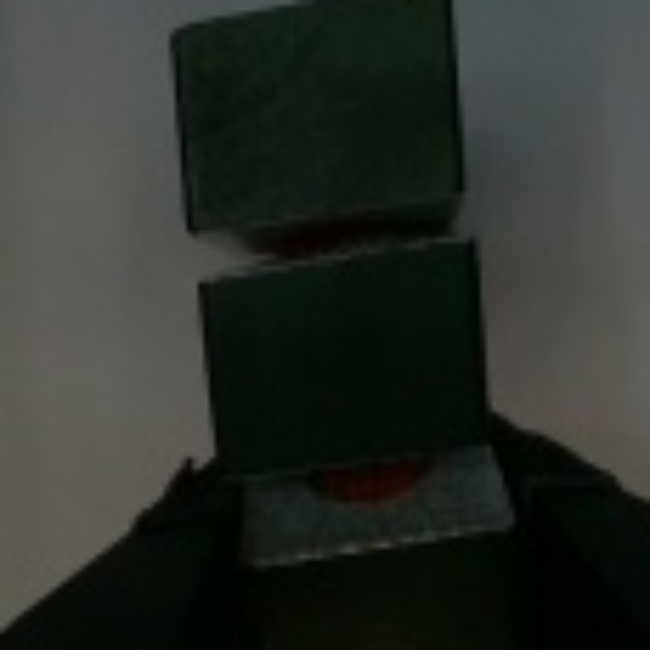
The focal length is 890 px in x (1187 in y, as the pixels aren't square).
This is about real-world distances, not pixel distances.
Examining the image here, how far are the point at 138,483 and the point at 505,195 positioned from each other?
0.09 metres

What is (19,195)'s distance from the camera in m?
0.18

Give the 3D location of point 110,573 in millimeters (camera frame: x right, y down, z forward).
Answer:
(-24, 21, 99)

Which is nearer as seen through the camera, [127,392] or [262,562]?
[262,562]

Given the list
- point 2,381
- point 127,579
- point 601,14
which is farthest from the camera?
point 2,381

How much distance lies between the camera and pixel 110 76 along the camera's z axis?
0.589 ft

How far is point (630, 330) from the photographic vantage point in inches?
6.83

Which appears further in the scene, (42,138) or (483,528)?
(42,138)

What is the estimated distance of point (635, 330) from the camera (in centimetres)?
17.3

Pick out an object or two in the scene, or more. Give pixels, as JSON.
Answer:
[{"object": "sushi roll", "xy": [325, 132]}]

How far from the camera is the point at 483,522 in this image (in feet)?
0.34

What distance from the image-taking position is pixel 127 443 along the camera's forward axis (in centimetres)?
18.8

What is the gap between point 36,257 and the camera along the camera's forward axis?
186 millimetres

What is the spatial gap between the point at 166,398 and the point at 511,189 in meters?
0.08

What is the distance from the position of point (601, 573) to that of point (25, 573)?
141mm

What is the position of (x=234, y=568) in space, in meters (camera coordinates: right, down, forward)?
(-0.011, 0.023, 0.110)

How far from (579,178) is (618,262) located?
1.5 cm

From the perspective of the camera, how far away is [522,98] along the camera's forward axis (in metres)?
0.17
